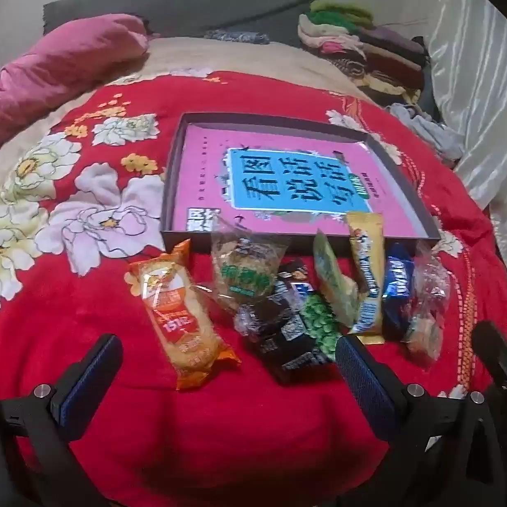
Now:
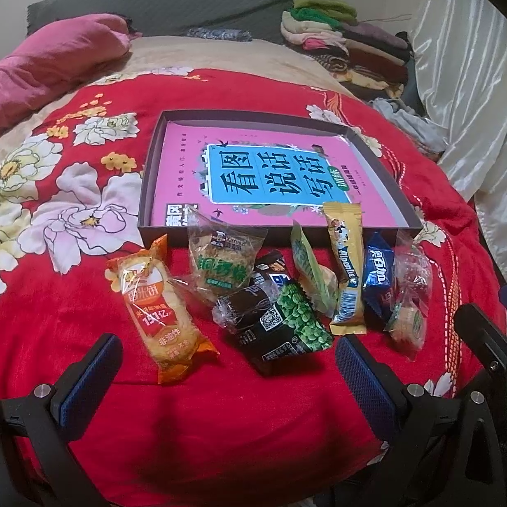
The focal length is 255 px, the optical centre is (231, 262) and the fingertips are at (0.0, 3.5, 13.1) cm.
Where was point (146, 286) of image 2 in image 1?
[168, 291]
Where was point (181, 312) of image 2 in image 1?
[203, 320]
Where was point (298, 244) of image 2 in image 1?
[321, 253]
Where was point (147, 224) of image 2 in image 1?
[168, 228]
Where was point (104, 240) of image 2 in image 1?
[124, 243]
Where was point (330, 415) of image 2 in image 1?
[346, 424]
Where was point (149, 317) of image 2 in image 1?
[171, 323]
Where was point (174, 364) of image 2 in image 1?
[194, 371]
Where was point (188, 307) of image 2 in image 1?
[210, 314]
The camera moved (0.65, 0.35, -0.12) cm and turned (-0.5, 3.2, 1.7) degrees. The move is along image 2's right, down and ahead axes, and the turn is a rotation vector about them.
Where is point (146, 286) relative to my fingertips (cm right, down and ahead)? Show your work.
Match in image 1: (168, 291)
Lens distortion: small
Without the rotation = (168, 291) rotated by (0.5, -3.2, -1.7) degrees = (154, 291)
Shift in x = 154 − 146 = 8 px, too small to triangulate
Estimated depth ≈ 16.3 cm
Right of the camera ≈ -5.7 cm
Down from the camera ≈ 1.6 cm
From the fingertips = (right, down, depth) − fingertips = (-5.7, 1.6, 16.3) − (0.0, 3.5, 13.1) = (-5.7, -1.9, 3.2) cm
Between the fingers? no
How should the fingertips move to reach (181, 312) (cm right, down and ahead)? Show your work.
Match in image 1: (203, 320)
Lens distortion: small
Without the rotation = (203, 320) rotated by (0.5, -3.2, -1.7) degrees = (190, 319)
Shift in x = 190 − 181 = 9 px, too small to triangulate
Estimated depth ≈ 16.2 cm
Right of the camera ≈ -3.3 cm
Down from the camera ≈ 3.3 cm
From the fingertips = (right, down, depth) − fingertips = (-3.3, 3.3, 16.2) − (0.0, 3.5, 13.1) = (-3.3, -0.2, 3.1) cm
Between the fingers? no
